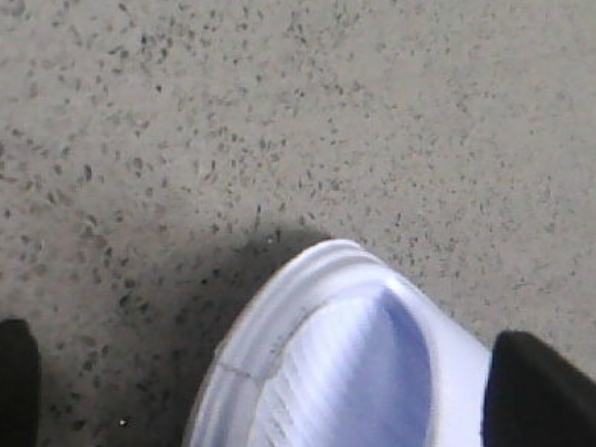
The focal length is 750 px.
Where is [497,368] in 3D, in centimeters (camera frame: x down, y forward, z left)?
(2.1, 11.4, -2.9)

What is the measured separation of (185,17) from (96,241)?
59 millimetres

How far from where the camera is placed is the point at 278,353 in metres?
0.159

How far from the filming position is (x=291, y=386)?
0.171 meters

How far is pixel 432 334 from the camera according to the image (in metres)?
0.192

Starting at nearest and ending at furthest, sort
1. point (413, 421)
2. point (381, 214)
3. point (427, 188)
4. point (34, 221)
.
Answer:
1. point (34, 221)
2. point (413, 421)
3. point (381, 214)
4. point (427, 188)

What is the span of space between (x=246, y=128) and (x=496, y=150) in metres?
0.144

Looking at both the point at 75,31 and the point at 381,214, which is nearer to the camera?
the point at 75,31

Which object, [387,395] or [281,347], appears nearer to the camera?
[281,347]

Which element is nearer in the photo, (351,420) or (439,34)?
(351,420)

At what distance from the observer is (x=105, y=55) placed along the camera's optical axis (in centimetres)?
16.0

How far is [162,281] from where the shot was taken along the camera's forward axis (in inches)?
6.71

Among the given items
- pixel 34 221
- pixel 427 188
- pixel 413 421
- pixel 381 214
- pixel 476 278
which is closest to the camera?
pixel 34 221

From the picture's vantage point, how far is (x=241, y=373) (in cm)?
14.8

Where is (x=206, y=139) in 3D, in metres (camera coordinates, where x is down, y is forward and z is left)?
(-0.020, 0.182, 0.022)

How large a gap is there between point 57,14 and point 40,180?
0.035 metres

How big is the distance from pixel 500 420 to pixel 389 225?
0.132 meters

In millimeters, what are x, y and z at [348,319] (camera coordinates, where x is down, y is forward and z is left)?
(24, 189, -12)

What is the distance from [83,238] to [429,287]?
0.138 meters

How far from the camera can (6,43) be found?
14.2 cm

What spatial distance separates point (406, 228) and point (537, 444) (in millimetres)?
150

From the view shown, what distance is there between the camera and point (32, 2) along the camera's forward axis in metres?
0.147

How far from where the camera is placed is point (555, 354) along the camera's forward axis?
0.361ft
